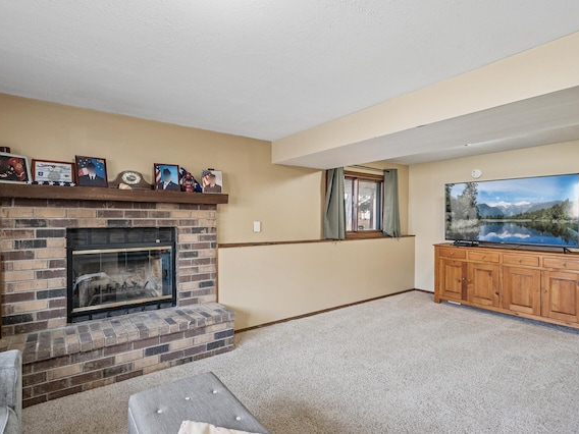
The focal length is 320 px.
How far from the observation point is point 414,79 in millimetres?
2188

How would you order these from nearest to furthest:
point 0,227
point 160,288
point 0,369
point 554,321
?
point 0,369
point 0,227
point 160,288
point 554,321

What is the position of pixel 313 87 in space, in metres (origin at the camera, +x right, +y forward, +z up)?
(0.17, 2.29, 0.93)

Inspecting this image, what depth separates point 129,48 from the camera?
1.75 meters

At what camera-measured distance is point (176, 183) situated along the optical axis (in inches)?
121

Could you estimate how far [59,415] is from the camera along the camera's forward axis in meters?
1.97

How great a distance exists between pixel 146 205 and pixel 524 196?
445 centimetres

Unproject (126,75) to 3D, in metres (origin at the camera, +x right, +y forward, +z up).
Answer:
(-1.09, 2.09, 0.95)

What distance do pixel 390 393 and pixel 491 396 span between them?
0.69 meters

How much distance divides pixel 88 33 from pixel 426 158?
15.1 ft

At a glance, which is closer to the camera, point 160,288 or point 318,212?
point 160,288

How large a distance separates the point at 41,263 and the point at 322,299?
3083mm

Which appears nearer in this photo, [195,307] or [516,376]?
[516,376]

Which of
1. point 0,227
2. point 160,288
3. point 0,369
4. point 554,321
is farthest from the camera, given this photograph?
point 554,321

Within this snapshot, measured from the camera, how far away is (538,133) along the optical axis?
3.60 meters

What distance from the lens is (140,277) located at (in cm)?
301

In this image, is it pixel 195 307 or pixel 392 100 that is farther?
pixel 195 307

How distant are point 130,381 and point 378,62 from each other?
9.37ft

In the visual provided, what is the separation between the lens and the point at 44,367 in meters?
2.11

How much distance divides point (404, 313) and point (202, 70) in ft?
12.2

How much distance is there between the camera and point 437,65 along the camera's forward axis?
200cm

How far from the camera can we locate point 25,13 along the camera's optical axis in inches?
56.3

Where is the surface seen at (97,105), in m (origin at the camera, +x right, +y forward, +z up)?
(-1.62, 2.61, 0.94)
